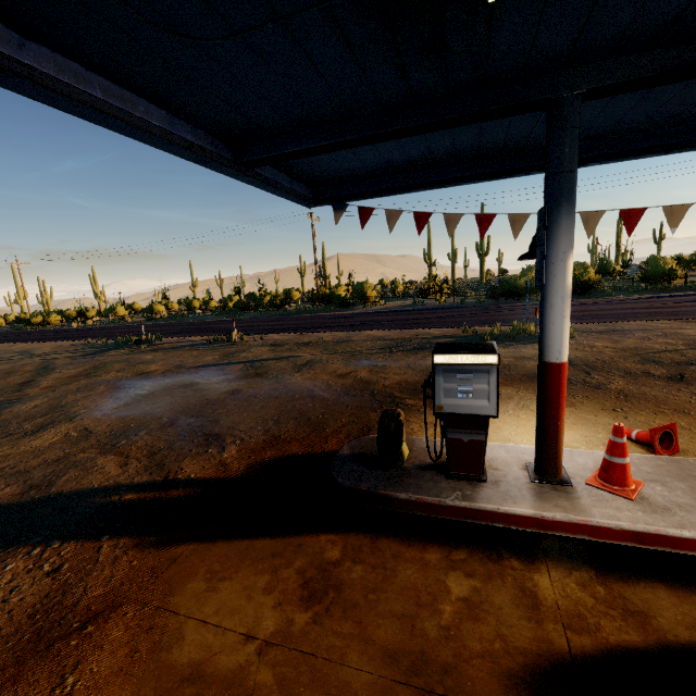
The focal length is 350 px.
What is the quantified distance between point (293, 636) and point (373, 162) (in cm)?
573

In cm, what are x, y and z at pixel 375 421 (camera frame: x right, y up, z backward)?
(51, -134, -636)

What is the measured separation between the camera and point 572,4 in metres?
2.36

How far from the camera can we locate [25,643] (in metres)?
2.72

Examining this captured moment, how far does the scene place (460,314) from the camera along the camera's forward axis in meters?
18.0

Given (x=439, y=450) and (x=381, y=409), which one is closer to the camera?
(x=439, y=450)

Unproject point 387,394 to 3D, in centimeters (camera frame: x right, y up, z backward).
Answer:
(87, -101, -762)

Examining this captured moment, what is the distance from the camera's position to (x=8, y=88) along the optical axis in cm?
234

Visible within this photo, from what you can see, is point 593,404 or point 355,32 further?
point 593,404

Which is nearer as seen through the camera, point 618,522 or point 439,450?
point 618,522

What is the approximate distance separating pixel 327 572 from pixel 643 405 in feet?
20.2

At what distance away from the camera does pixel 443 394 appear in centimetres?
387

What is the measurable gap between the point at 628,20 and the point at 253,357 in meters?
11.7

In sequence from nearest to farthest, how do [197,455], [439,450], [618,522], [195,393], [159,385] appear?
[618,522] < [439,450] < [197,455] < [195,393] < [159,385]

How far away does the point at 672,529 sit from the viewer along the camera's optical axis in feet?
10.2

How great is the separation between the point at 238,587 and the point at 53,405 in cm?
895

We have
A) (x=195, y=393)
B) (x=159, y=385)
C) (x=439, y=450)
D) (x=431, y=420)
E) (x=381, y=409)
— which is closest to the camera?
(x=439, y=450)

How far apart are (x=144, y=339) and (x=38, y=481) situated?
14.5 m

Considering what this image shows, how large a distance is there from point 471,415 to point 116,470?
5.19 m

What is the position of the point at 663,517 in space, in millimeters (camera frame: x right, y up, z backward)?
(2959, -1584, -3260)

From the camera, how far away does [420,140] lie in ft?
15.0

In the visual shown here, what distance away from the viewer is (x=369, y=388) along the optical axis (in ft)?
26.5

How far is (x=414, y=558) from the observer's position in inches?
128
